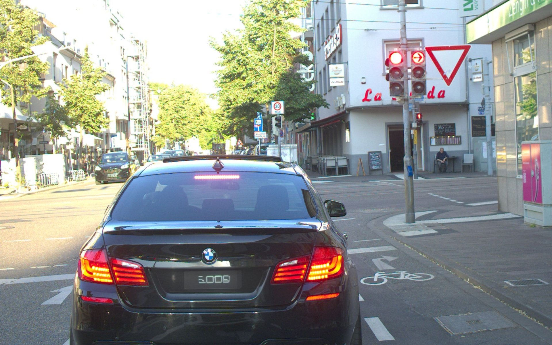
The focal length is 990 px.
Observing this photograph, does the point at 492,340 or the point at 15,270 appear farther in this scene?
the point at 15,270

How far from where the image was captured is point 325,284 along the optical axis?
18.7 feet

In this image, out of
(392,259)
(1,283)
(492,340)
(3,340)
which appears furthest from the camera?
(392,259)

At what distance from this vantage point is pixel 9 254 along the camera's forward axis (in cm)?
1486

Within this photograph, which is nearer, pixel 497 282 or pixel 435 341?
pixel 435 341

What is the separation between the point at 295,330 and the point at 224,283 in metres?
0.49

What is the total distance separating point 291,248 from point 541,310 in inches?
136

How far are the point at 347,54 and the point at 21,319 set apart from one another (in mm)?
43136

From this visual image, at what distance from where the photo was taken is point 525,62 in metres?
17.6

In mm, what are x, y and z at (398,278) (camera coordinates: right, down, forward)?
(1397, 1223, 11115)

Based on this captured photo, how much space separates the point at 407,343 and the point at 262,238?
98.8 inches

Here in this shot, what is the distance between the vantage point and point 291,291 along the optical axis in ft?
18.3

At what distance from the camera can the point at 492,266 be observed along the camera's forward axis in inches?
444

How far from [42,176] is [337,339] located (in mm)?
42612

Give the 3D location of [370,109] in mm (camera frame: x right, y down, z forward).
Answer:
(4578, -2793, 46750)

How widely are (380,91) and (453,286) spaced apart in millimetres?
36459

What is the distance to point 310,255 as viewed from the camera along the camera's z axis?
18.6 ft

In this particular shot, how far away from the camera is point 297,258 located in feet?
18.6

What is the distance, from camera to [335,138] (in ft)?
199

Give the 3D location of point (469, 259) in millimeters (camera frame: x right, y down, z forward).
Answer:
(2384, 1099, 12005)

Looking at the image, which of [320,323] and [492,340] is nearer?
[320,323]

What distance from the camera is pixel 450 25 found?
4670 cm

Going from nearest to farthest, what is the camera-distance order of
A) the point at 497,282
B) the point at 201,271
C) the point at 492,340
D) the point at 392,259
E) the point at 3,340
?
1. the point at 201,271
2. the point at 492,340
3. the point at 3,340
4. the point at 497,282
5. the point at 392,259
